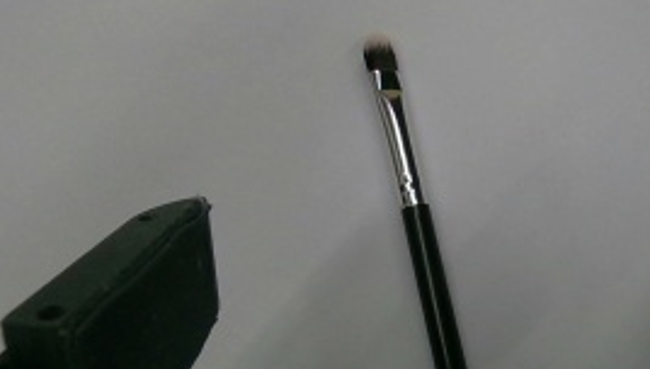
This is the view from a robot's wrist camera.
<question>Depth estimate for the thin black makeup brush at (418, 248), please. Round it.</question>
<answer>Looks like 5 inches.</answer>
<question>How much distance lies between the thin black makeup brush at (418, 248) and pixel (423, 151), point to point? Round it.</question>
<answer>About 1 inch, straight-line.</answer>
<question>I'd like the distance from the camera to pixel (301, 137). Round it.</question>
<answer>Somewhere near 6 inches.</answer>
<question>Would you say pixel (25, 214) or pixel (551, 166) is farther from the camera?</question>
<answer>My answer is pixel (25, 214).</answer>
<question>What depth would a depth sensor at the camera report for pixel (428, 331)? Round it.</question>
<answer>5 inches, roughly.</answer>
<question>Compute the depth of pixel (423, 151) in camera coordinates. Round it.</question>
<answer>Maybe 6 inches.</answer>
